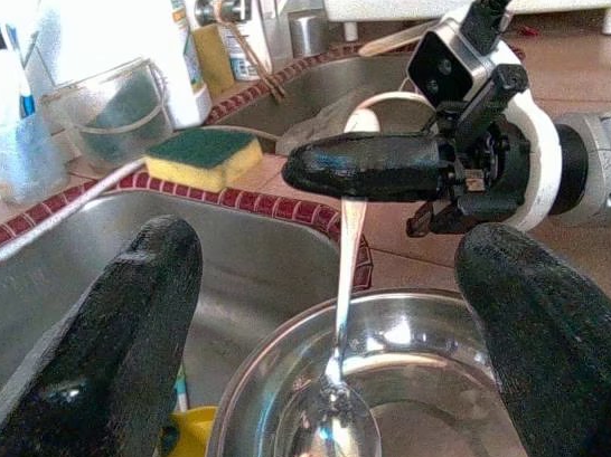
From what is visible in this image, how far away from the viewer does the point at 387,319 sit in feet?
0.73

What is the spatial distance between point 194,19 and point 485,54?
1.713 feet

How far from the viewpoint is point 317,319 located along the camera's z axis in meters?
0.22

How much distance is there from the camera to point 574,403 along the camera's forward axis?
0.217 ft

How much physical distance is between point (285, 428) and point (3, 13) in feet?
1.57

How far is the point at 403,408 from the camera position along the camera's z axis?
0.20m

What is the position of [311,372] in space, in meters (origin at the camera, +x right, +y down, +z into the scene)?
(0.003, 0.068, 0.216)

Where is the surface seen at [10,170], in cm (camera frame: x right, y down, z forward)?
(-27.9, -5.5, 41.8)

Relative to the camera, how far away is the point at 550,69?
1.699 feet

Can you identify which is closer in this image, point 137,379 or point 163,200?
point 137,379

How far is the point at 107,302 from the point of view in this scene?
6.8 centimetres

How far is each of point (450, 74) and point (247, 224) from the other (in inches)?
8.37

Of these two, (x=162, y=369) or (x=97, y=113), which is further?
(x=97, y=113)

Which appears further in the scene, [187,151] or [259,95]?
[259,95]

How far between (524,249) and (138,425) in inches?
2.89

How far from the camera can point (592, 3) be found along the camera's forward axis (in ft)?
1.87

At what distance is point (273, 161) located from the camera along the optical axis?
43.5 cm
